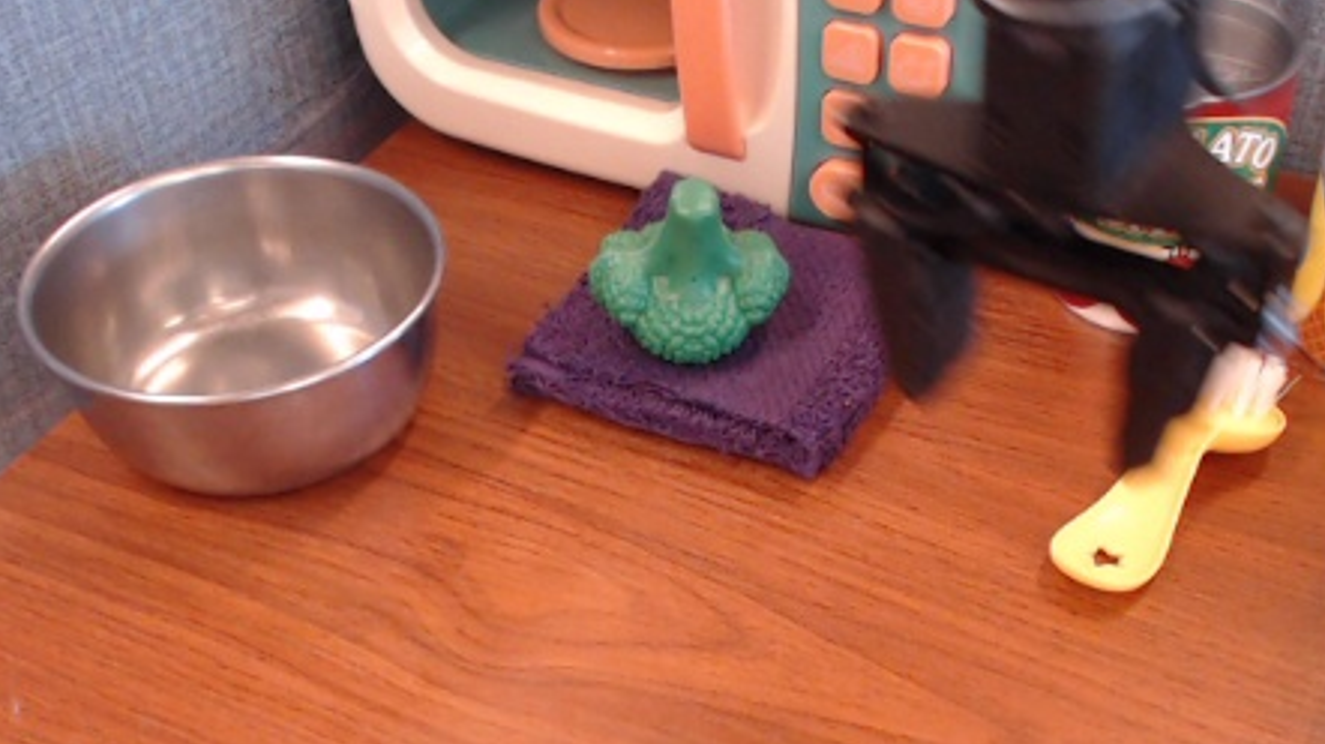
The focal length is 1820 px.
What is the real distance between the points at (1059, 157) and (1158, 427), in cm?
6.2
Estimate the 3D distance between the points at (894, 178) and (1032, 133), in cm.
4.3
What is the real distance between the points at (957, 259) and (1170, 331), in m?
0.065
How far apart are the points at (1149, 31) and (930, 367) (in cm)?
9.5
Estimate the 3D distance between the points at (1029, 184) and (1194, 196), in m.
0.032
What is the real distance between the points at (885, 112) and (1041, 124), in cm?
4.6
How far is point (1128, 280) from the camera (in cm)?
36.9
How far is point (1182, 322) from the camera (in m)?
0.356
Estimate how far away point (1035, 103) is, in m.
0.345
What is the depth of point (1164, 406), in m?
0.374
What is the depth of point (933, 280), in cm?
40.1
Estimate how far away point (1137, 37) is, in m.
0.342
